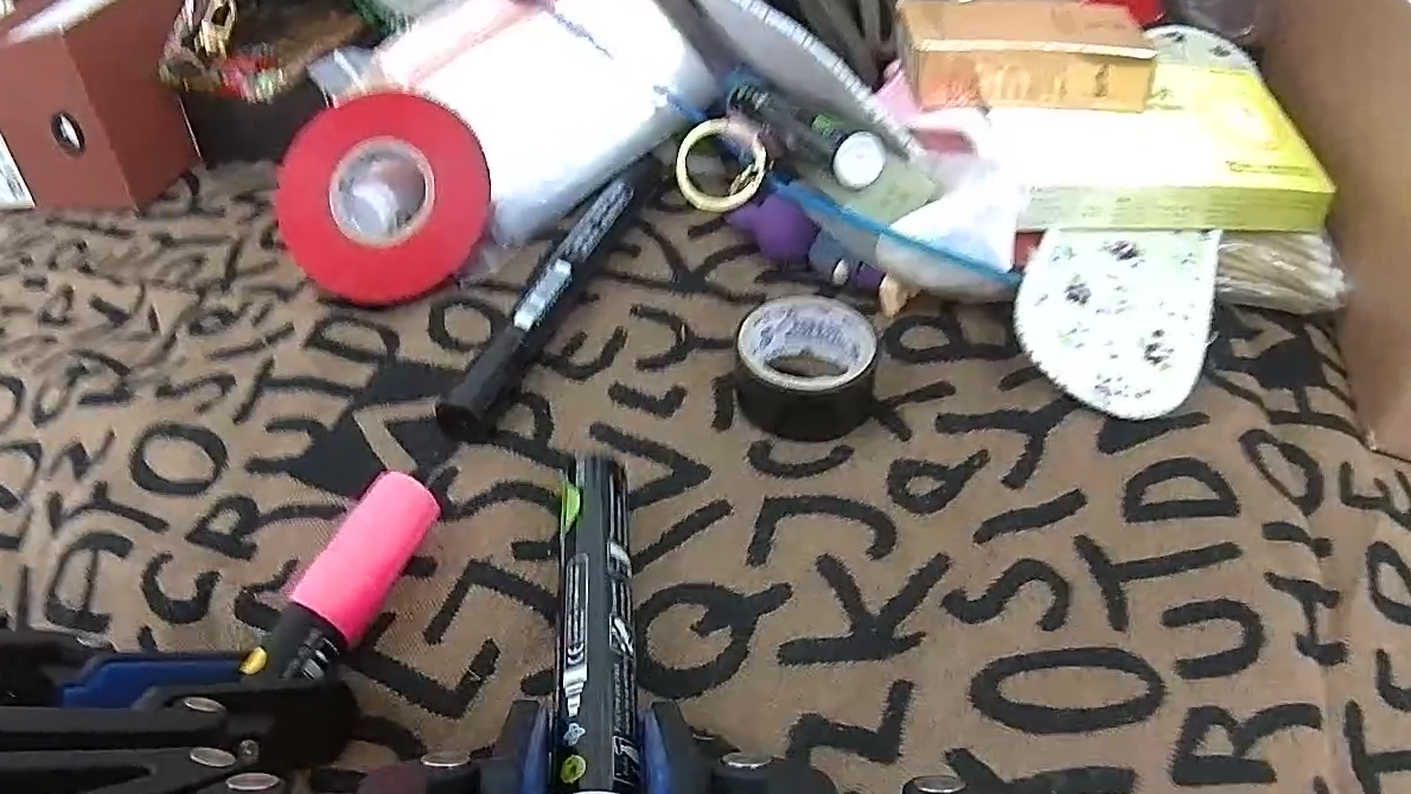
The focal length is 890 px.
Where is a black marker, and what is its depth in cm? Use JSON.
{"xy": [467, 411], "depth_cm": 24.0}
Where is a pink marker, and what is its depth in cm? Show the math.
Position in the image: (329, 609)
Edges: (311, 564), (379, 610)
Apparent span = √((379 − 311)² + (610 − 564)²) = 82 px
Physical span ≈ 1.9 cm
Distance from the camera = focal length × physical span ÷ apparent span = 890 × 1.9 ÷ 82 = 20.6 cm
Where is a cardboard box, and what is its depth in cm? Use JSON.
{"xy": [962, 52], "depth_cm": 23.0}
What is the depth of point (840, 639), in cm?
19.1
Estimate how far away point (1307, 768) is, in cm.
14.4
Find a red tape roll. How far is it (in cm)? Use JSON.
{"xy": [382, 202], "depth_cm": 28.8}
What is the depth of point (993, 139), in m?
0.231
